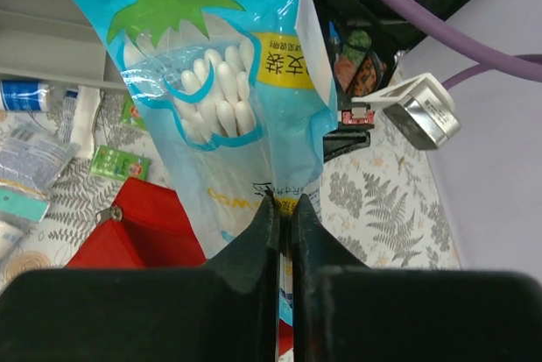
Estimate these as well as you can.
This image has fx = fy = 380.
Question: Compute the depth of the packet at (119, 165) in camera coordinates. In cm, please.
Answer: From the viewpoint of this photo, the packet at (119, 165) is 43.3 cm away.

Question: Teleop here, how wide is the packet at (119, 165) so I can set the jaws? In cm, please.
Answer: In reality, the packet at (119, 165) is 3.3 cm wide.

